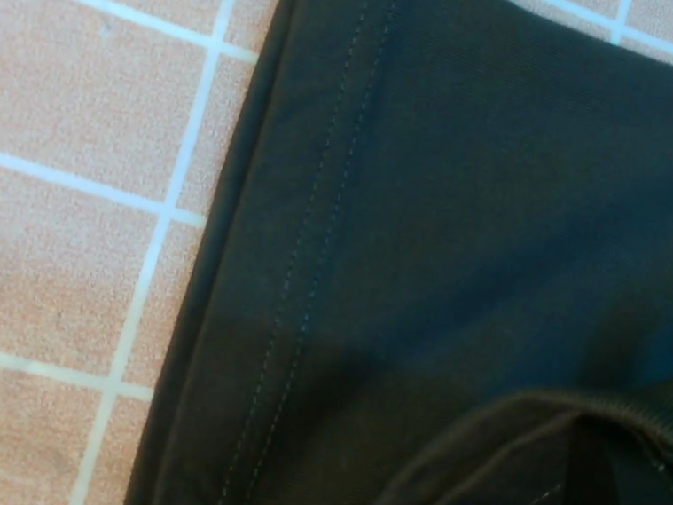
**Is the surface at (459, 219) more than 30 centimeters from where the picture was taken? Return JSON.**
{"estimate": false}

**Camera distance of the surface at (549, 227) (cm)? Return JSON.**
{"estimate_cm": 20.8}

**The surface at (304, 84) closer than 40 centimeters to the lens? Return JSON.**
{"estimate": true}

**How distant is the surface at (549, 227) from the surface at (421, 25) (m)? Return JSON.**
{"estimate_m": 0.061}

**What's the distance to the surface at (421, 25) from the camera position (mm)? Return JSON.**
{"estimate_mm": 201}

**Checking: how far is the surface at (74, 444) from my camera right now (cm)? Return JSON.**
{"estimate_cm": 17.1}

